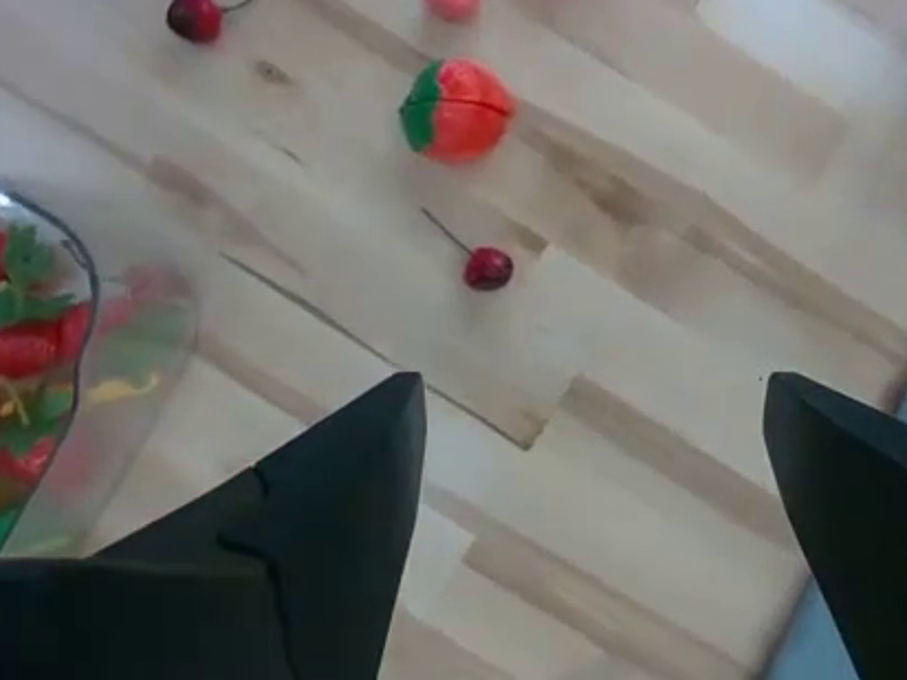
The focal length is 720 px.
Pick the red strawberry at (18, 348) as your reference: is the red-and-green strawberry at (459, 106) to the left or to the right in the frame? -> right
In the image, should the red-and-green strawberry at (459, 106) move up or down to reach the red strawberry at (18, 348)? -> down
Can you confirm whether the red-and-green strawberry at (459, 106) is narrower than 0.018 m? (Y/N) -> N
